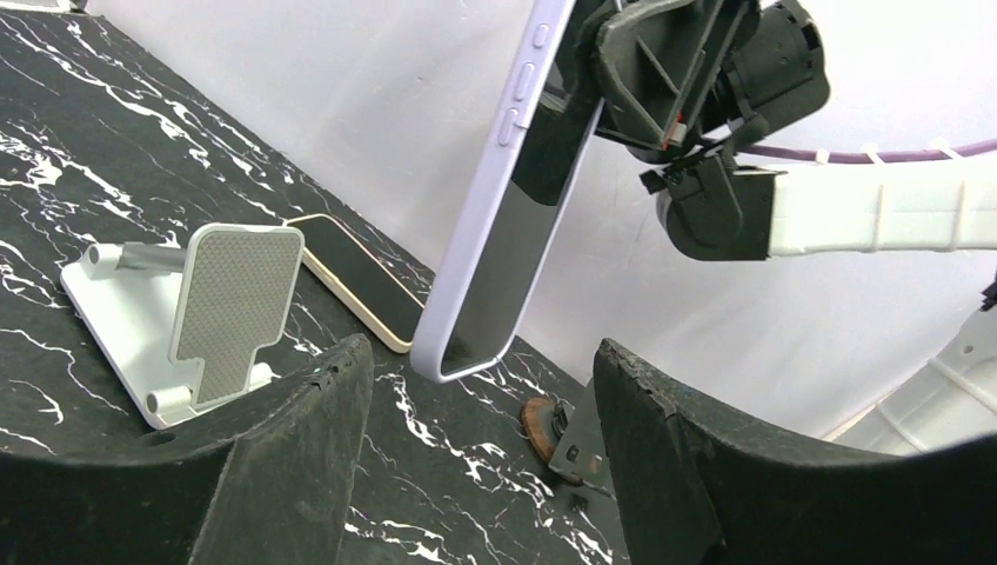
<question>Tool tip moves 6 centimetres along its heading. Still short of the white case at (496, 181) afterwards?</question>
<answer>No.</answer>
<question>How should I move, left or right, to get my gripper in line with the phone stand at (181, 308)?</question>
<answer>Left.</answer>
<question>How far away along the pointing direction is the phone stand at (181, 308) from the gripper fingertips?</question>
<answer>5.3 centimetres.</answer>
